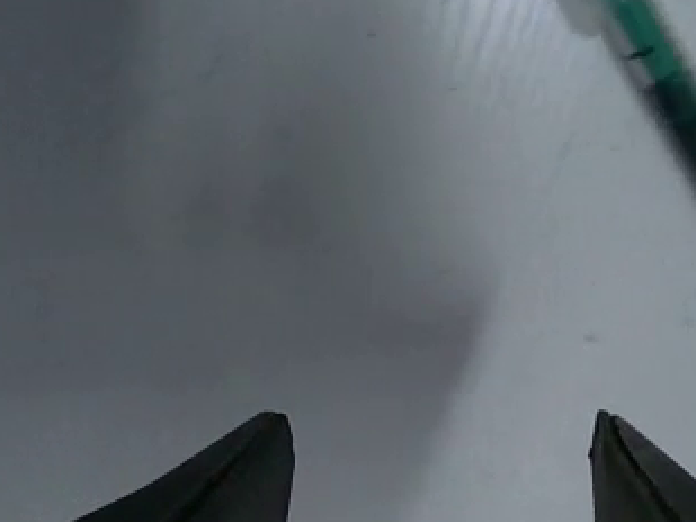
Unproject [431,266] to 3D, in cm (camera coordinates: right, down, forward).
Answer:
(1.7, 0.1, 18.0)

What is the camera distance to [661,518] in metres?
0.092

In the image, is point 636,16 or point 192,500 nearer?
point 192,500

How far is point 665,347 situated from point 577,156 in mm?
53

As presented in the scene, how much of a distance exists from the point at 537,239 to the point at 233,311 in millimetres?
63

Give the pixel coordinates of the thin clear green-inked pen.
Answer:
(661, 77)

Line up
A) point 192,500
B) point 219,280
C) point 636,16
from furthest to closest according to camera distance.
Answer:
point 219,280
point 636,16
point 192,500

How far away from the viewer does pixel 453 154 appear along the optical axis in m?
0.170

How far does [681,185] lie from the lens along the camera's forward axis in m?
0.176

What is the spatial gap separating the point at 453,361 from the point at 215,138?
0.224 feet

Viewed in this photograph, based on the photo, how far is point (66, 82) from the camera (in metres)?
0.160

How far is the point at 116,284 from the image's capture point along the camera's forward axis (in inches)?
6.98

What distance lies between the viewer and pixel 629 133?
170 millimetres

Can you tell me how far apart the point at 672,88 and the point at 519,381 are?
7.2cm

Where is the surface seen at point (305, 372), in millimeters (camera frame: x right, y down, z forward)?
(-9, 24, 189)

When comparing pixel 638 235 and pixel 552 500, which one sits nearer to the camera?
pixel 638 235

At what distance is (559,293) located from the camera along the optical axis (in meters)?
0.185

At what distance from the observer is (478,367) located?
192mm
